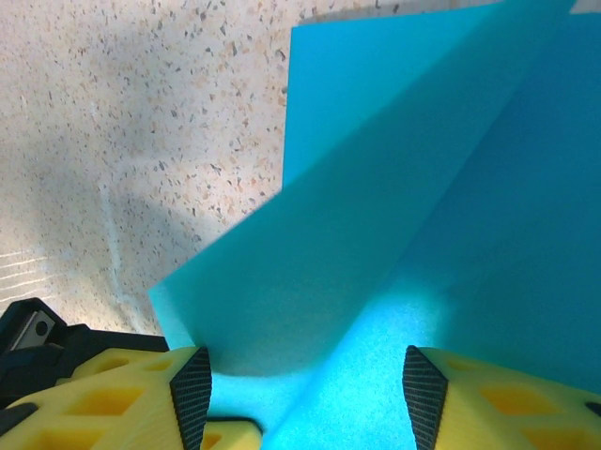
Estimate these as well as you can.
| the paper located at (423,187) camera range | 3.6 in |
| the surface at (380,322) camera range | 4.1 in |
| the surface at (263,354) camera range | 4.2 in |
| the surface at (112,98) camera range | 7.3 in |
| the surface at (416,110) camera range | 3.4 in |
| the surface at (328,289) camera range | 4.0 in |
